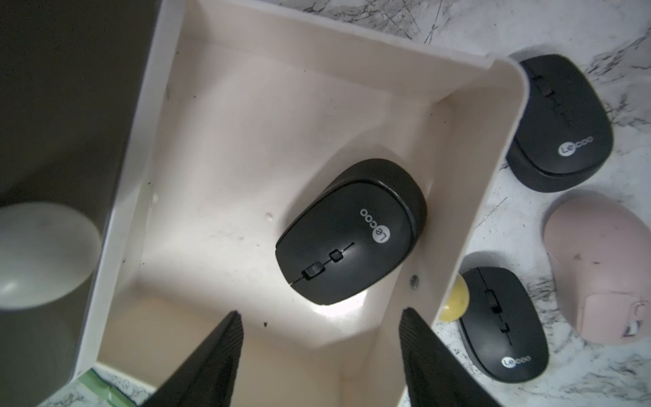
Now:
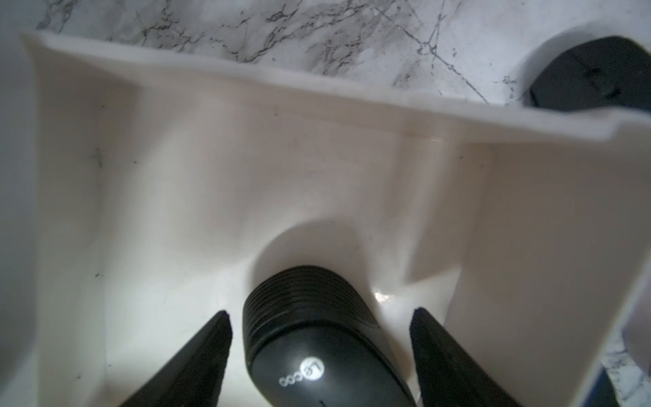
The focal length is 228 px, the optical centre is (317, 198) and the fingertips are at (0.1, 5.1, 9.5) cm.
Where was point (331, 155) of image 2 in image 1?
[342, 106]
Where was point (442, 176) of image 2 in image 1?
[418, 131]
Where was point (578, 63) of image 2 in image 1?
[529, 71]
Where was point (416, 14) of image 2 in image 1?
[415, 22]
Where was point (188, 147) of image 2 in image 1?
[238, 91]
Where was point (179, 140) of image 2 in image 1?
[231, 84]
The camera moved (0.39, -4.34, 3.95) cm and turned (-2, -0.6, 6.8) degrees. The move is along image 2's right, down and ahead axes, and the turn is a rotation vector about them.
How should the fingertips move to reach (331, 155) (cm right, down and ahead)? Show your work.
Match in image 1: (342, 106)
Lens distortion: small, but non-square pixels can throw off triangulation
Depth by eye ~ 10.7 cm
Right of the camera = (x - centre x) * depth / focal length = (331 - 317) * 10.7 / 228 = 0.7 cm
Down from the camera = (y - centre y) * depth / focal length = (155 - 198) * 10.7 / 228 = -2.0 cm
Offset = (right, down, depth) - fingertips = (0.7, -2.0, 10.7) - (0.1, 5.1, 9.5) = (0.6, -7.1, 1.2) cm
Between the fingers? no
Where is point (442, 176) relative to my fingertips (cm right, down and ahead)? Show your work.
Match in image 1: (418, 131)
Lens distortion: small, but non-square pixels can throw off triangulation
Depth by eye ~ 10.6 cm
Right of the camera = (x - centre x) * depth / focal length = (442 - 317) * 10.6 / 228 = 5.8 cm
Down from the camera = (y - centre y) * depth / focal length = (176 - 198) * 10.6 / 228 = -1.0 cm
Offset = (right, down, depth) - fingertips = (5.8, -1.0, 10.6) - (0.1, 5.1, 9.5) = (5.7, -6.1, 1.1) cm
Between the fingers? no
